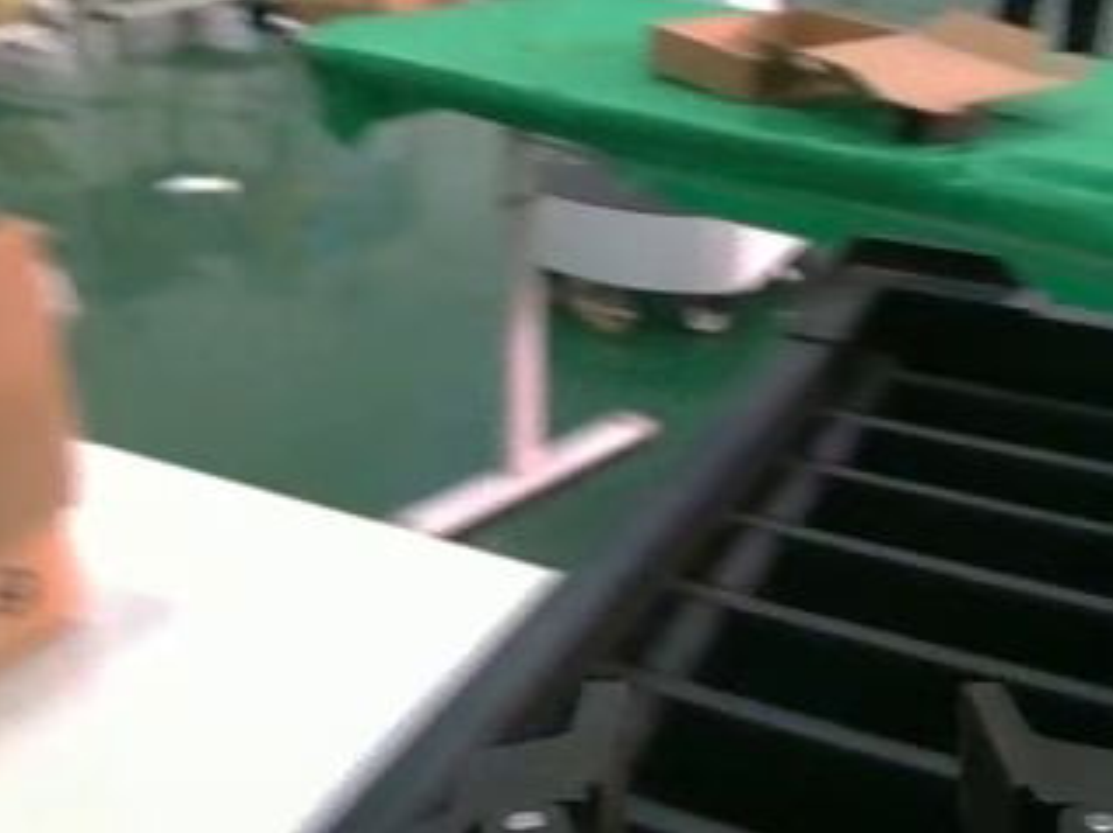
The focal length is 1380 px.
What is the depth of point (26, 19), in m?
4.456
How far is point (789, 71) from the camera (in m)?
1.371
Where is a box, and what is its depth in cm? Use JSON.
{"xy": [939, 71], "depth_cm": 133.0}
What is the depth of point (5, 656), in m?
0.513
